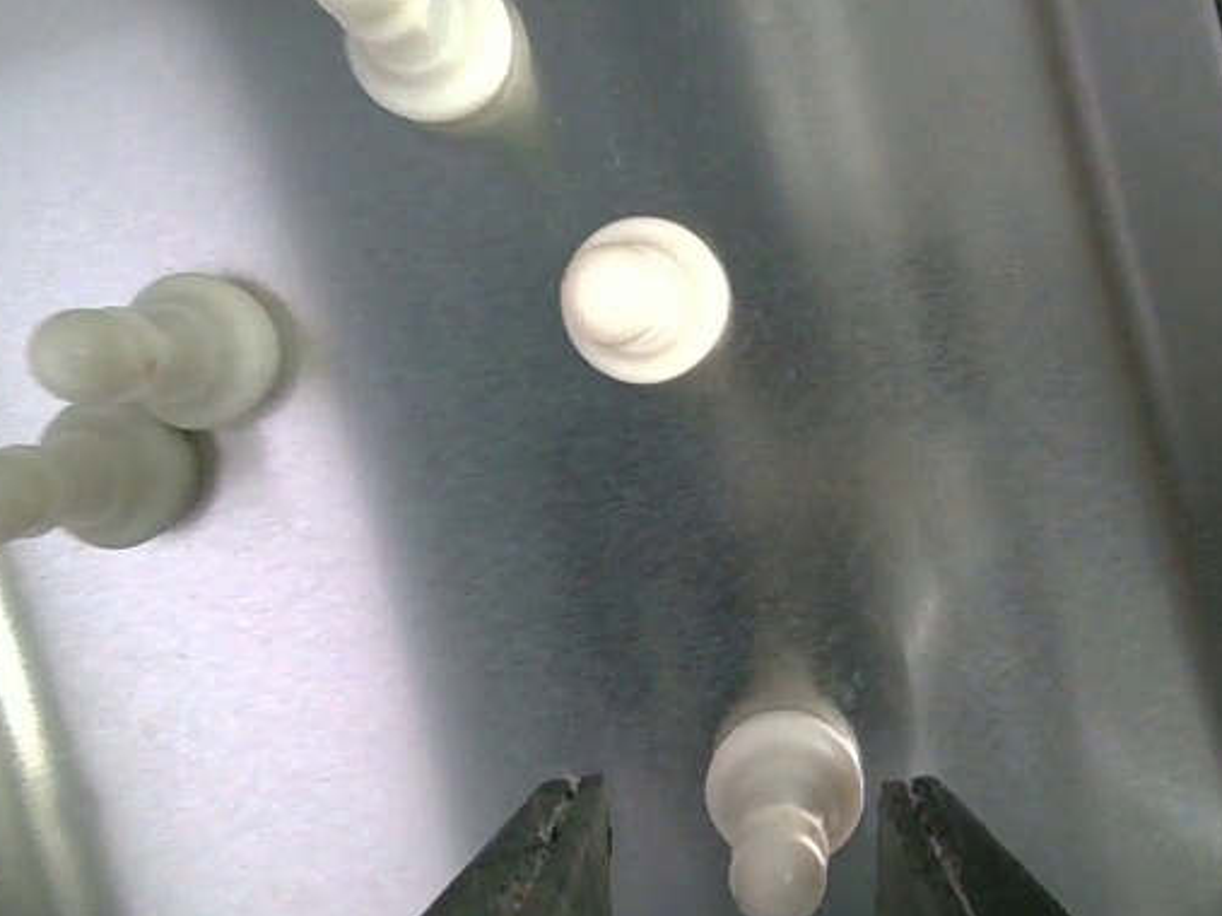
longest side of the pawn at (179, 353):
2.3 centimeters
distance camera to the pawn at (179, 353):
10.0 centimeters
